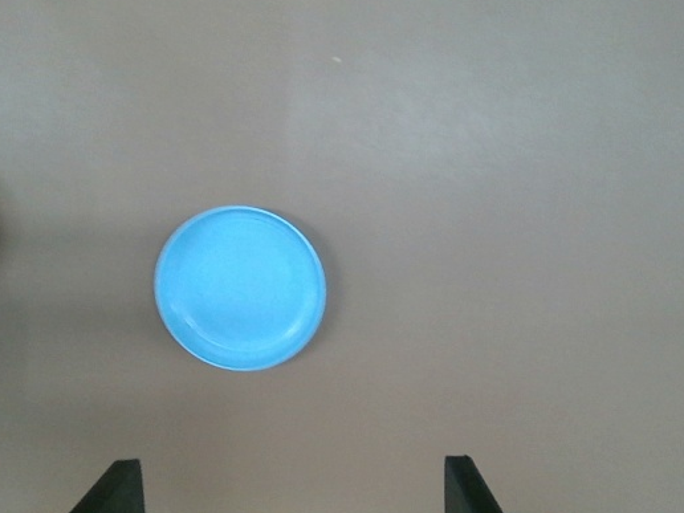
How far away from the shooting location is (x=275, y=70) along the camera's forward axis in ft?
1.88

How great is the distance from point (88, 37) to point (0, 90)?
0.389 feet

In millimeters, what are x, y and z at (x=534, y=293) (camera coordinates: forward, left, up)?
(623, -233, -45)

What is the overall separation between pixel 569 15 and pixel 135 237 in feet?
1.79

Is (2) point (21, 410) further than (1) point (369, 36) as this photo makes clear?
Yes

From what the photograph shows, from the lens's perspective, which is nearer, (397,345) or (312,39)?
(312,39)

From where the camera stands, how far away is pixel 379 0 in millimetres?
563

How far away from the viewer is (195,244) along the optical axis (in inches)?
23.52

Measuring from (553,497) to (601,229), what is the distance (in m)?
0.36

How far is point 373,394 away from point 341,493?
0.487 ft

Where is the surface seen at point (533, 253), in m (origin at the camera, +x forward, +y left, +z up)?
(0.615, -0.227, 0.003)

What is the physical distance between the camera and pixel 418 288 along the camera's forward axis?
619 millimetres

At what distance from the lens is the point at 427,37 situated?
0.57 metres

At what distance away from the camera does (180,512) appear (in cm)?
66.7

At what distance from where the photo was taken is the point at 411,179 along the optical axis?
59.7cm

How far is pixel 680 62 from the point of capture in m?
0.58

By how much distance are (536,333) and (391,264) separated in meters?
0.20

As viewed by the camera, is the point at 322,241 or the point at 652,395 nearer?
the point at 322,241

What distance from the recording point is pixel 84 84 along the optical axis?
57.2cm

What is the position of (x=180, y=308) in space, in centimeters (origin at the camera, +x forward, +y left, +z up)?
(61.0, 19.4, -6.2)

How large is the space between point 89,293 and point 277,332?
0.770ft
